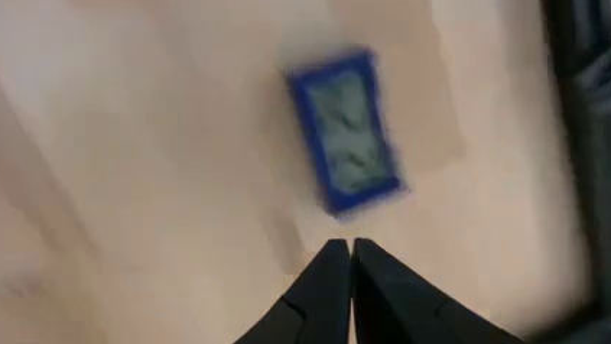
camera range to the spot at pixel (425, 255)	0.232 m.
distance from camera to the spot at pixel (291, 185)	0.204 m.
direct distance the spot at pixel (91, 265)–the spot at pixel (376, 159)	0.123 m.
the spot at pixel (77, 110) camera distance	0.175 m.
